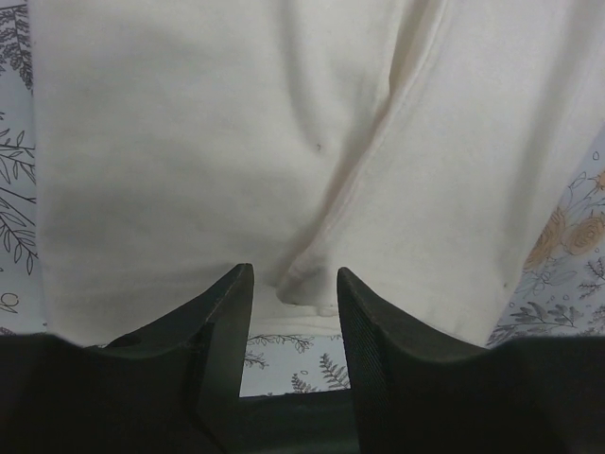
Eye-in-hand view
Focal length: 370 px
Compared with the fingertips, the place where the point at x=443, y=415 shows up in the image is lower.
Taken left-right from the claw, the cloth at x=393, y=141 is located 4.2 cm right.
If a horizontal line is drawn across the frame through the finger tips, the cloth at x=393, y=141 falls above it.
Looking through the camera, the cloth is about 15.5 cm away.
